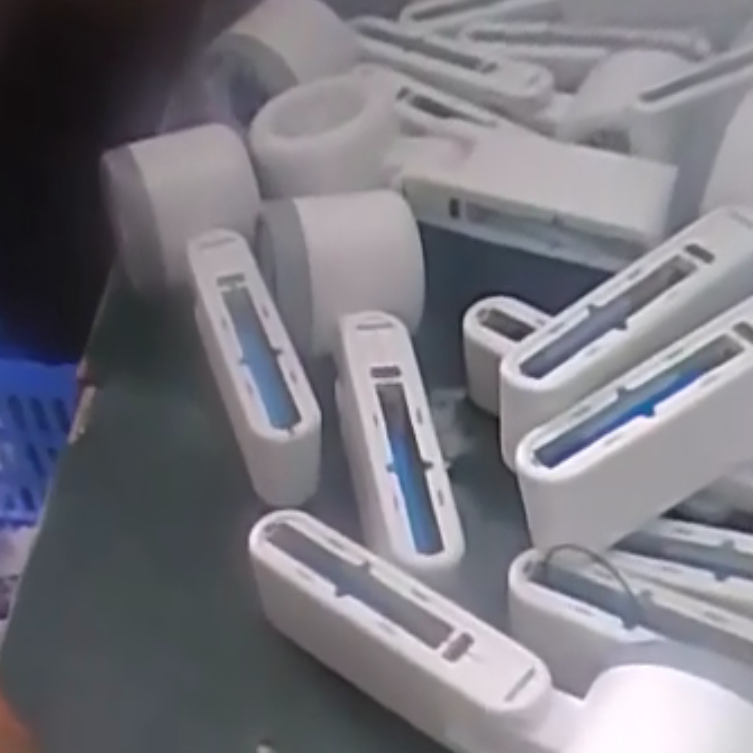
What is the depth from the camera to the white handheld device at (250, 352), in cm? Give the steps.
Opposite edges: (171, 132), (275, 507)
Actual size parallel to the image plane ≈ 14.2 cm
Size in the image = √((275 − 171)² + (507 − 132)²) = 389 px
Focal length ≈ 1250 px
Depth = focal length × actual size / size in the image = 1250 × 14.2 / 389 = 45.6 cm
